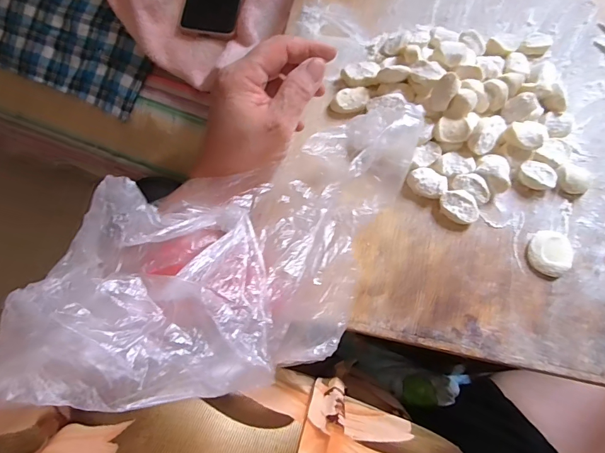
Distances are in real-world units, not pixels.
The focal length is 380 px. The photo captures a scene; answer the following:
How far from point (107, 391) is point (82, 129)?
0.488m

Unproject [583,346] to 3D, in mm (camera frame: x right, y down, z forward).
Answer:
(226, 97, 308)

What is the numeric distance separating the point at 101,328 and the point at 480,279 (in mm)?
288

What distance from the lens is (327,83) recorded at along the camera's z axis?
388 mm

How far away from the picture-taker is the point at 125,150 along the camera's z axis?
52.0cm

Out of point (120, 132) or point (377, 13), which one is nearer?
point (377, 13)

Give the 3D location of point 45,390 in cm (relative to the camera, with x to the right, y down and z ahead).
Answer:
(-9.3, 5.9, 13.8)

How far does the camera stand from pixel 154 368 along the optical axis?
6.05 inches

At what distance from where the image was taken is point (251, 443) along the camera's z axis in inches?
8.75

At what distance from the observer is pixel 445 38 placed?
0.393 meters

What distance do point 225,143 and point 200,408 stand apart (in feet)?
0.534

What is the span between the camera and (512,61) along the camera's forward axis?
386 mm

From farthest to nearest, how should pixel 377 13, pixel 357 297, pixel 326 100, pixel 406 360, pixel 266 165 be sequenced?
pixel 406 360 > pixel 377 13 > pixel 326 100 > pixel 357 297 > pixel 266 165

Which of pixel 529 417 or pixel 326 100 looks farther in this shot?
pixel 529 417

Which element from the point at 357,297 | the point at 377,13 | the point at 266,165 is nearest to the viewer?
the point at 266,165

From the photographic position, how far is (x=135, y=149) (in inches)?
20.32

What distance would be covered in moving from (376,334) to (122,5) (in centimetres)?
50.2

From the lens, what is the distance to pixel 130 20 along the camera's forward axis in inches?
19.02

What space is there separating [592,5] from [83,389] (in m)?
0.579

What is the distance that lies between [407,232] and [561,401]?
0.297 m

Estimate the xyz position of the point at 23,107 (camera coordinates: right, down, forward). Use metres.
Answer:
(-0.394, -0.169, 0.542)

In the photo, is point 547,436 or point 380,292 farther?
point 547,436

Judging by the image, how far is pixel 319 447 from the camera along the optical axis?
9.16 inches
